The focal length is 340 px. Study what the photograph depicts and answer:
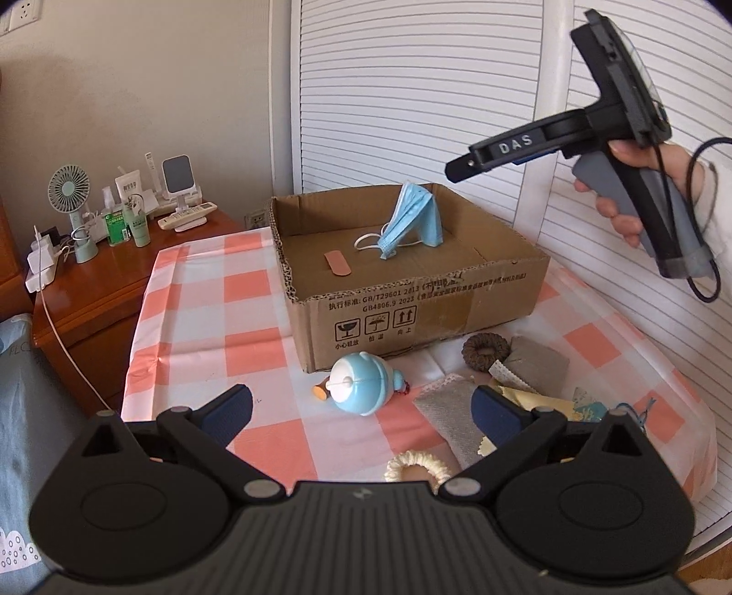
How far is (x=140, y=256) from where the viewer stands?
555mm

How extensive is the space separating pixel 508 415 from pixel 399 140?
728 mm

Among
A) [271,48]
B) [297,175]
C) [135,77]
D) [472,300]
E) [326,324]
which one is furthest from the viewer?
[297,175]

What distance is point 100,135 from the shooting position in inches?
23.17

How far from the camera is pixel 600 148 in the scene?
165 millimetres

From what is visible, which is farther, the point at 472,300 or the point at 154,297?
the point at 154,297

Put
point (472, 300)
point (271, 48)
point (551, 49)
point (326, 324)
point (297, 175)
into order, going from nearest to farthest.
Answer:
point (326, 324) → point (472, 300) → point (551, 49) → point (271, 48) → point (297, 175)

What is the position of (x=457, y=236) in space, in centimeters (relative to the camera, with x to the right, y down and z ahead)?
(13.2, -10.0, 46.5)

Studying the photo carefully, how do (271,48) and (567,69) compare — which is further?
(271,48)

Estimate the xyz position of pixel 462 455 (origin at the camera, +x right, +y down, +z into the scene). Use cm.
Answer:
(6.8, 10.3, 21.5)

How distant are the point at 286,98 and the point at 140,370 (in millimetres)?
937

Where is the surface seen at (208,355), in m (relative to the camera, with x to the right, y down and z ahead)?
(-0.144, 0.045, 0.294)

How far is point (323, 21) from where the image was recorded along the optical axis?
0.669 metres

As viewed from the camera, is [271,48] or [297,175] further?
[297,175]

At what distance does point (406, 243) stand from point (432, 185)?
0.396 ft

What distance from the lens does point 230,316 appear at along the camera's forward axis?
34.3 centimetres

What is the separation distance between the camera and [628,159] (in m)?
0.146

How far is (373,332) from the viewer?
10.89 inches

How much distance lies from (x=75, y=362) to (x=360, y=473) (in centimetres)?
55.8

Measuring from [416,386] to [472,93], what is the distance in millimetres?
546

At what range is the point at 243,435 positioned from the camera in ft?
0.773

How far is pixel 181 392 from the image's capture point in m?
0.259

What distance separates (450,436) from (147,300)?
0.375m
